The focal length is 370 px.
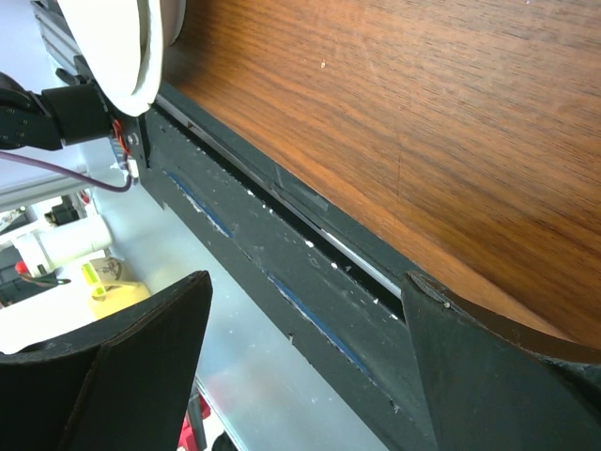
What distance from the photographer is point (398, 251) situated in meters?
0.18

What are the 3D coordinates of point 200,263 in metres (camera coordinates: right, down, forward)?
(-0.121, 0.036, 0.417)

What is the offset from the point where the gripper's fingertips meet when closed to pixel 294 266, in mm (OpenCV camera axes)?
(-8, 7, 115)

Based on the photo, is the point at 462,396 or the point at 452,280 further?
the point at 452,280

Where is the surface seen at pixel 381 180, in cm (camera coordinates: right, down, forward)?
(3.5, -2.4, 17.6)

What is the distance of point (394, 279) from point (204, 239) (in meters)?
0.23

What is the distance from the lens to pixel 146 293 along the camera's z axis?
72.4 cm

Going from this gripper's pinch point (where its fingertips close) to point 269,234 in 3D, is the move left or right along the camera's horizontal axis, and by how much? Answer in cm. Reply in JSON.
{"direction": "left", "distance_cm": 2.7}

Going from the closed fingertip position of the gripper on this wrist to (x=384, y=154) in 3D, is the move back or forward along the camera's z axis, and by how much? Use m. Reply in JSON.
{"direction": "forward", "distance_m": 0.019}

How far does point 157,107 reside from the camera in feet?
1.17

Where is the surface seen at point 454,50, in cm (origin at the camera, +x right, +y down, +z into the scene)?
(5.1, -6.3, 12.7)

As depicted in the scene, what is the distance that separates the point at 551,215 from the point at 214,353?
48.4cm

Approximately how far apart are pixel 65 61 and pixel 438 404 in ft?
2.23

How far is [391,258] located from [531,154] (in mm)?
89

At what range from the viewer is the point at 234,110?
252mm

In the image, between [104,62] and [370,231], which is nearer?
[370,231]

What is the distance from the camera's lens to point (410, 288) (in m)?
0.13

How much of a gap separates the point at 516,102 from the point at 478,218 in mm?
45

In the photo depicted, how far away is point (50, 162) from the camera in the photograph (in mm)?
701

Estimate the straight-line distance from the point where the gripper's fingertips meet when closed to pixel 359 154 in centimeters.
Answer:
6.9

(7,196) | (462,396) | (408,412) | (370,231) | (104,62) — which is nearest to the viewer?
(462,396)

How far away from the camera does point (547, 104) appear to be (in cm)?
11.3

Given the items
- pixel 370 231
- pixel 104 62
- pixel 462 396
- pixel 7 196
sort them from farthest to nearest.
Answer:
1. pixel 7 196
2. pixel 104 62
3. pixel 370 231
4. pixel 462 396

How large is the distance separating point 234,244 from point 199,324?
19.6 cm

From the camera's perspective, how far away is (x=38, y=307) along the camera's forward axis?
2.70 meters

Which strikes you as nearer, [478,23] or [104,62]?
[478,23]

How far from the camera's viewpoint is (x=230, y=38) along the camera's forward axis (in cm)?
22.4
